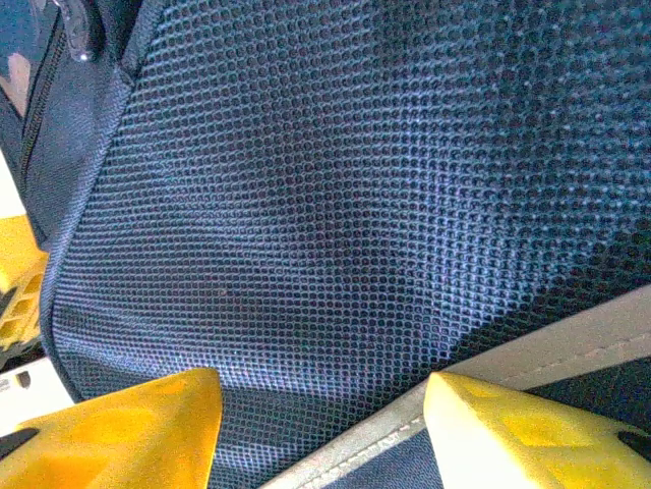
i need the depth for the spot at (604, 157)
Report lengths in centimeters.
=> Roughly 6.9 cm
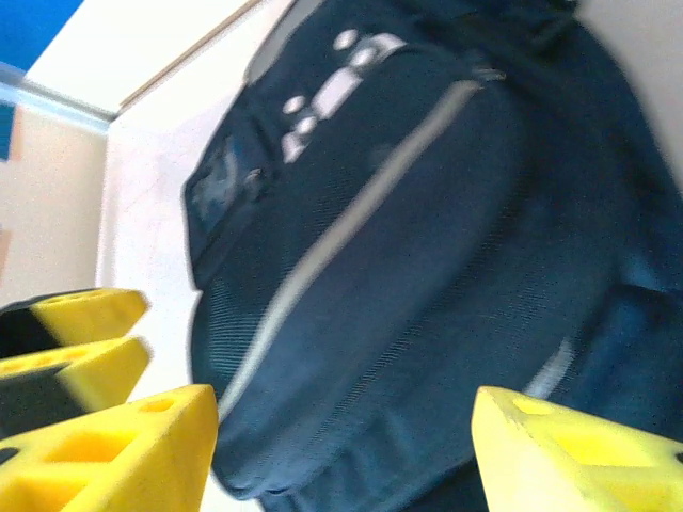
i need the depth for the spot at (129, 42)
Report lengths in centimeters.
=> Roughly 61.4 cm
